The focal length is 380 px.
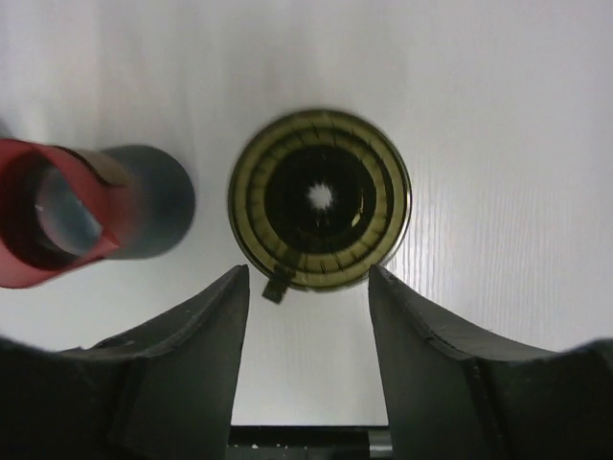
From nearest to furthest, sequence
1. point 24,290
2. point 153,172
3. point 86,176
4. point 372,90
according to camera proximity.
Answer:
point 86,176 → point 153,172 → point 372,90 → point 24,290

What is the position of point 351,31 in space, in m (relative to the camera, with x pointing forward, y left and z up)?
(0.275, -0.030, 0.149)

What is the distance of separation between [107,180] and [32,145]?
1.42 inches

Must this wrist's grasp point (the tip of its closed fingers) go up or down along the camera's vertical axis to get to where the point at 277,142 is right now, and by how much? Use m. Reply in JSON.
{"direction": "up", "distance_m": 0.071}

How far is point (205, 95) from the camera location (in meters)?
0.286

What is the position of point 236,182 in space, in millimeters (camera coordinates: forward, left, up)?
(225, 45, 30)

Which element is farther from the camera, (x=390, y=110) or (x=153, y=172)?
(x=390, y=110)

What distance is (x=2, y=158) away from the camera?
0.186 metres

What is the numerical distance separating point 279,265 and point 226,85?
0.493 feet

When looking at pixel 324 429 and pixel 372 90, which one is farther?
pixel 324 429

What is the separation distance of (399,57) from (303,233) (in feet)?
0.488

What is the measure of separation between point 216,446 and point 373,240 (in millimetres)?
151

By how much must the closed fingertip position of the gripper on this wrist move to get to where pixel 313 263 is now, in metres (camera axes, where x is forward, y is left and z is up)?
(0.087, -0.003, -0.002)

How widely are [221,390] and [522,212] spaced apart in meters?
0.267

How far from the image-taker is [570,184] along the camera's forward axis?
0.924ft

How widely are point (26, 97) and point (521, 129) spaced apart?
0.385 m

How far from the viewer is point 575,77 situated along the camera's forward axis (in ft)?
0.889

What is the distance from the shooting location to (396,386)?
105 millimetres

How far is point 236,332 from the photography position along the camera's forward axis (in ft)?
0.409

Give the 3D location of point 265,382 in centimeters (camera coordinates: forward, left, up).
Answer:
(31.5, 3.8, -12.7)

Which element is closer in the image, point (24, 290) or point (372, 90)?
point (372, 90)

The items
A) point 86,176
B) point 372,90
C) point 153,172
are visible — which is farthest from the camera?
point 372,90

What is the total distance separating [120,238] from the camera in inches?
7.67

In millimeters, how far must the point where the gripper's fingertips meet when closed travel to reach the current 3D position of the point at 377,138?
101

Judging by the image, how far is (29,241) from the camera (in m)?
0.205

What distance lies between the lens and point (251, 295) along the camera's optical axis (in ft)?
1.002

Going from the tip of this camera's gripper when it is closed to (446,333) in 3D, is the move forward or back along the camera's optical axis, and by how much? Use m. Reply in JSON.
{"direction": "back", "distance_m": 0.067}
